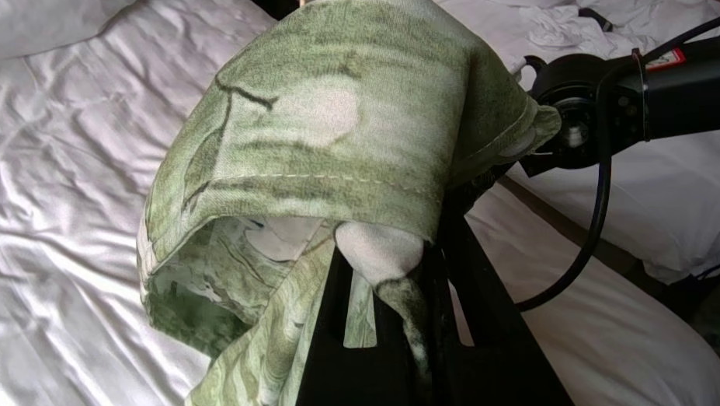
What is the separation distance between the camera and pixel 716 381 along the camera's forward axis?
0.62 m

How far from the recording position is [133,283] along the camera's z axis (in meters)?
0.53

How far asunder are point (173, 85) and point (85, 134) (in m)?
0.16

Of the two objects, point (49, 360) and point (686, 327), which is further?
point (686, 327)

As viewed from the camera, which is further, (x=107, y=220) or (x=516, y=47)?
(x=516, y=47)

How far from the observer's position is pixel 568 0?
1279mm

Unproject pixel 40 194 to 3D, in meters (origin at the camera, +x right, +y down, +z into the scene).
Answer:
(-0.378, -0.010, 0.588)

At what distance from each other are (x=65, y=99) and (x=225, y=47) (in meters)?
0.29

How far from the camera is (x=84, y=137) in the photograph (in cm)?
66.8

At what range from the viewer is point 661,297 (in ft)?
4.21

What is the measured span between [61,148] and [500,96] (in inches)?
26.97

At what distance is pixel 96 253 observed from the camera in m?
0.55

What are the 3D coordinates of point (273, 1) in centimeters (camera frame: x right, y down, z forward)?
(-29.7, -68.7, 173.4)

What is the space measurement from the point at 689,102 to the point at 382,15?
0.27 meters

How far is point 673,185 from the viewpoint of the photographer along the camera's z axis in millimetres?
1075

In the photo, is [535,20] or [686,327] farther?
[535,20]

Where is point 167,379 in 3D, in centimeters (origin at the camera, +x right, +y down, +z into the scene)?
(-18.3, 16.7, 46.9)

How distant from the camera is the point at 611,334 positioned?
60.7 centimetres

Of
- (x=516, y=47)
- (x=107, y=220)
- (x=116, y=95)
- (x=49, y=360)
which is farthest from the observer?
(x=516, y=47)

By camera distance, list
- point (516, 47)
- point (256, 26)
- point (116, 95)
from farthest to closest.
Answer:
point (516, 47), point (256, 26), point (116, 95)

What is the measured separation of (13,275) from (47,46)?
0.42m

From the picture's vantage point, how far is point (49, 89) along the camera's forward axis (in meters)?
0.72

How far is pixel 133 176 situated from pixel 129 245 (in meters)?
0.11
